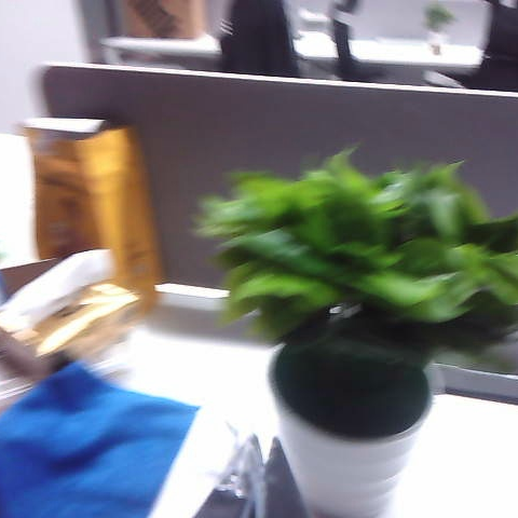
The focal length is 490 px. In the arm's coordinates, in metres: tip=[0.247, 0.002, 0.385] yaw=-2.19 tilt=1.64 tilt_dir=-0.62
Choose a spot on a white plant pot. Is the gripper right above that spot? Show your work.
White plant pot: pixel (348, 459)
Going straight down, the gripper lands: below the picture
Offset right in the picture ~ 0.039 m
Offset up in the picture ~ 0.217 m
Picture right, in the arm's axes = (cos(yaw), sin(yaw)) = (cos(-2.19), sin(-2.19)) = (-0.580, -0.814)
Picture up, in the arm's axes = (-sin(yaw), cos(yaw)) = (0.814, -0.580)
Move = offset right * picture right + offset up * picture up = 0.039 * (-0.580, -0.814) + 0.217 * (0.814, -0.580) = (0.154, -0.158) m
Target = tip + move = (0.247, 0.002) + (0.154, -0.158) = (0.401, -0.156) m
Length of the move = sqrt(0.154**2 + (-0.158)**2) = 0.221 m
Lined up (within 0.02 m)? 0.221 >= 0.02, so no
